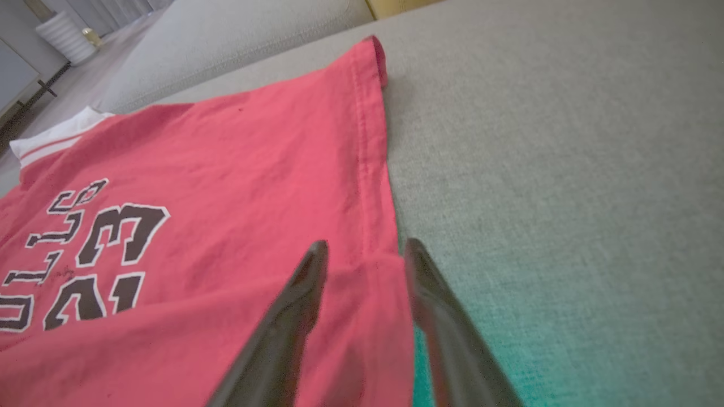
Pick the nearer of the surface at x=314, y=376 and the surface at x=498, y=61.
the surface at x=314, y=376
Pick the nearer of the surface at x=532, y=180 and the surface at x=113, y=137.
the surface at x=532, y=180
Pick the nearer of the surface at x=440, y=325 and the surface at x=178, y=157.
the surface at x=440, y=325
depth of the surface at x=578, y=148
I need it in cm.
13.7 cm
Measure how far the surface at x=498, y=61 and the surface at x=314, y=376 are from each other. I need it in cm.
22.1 cm
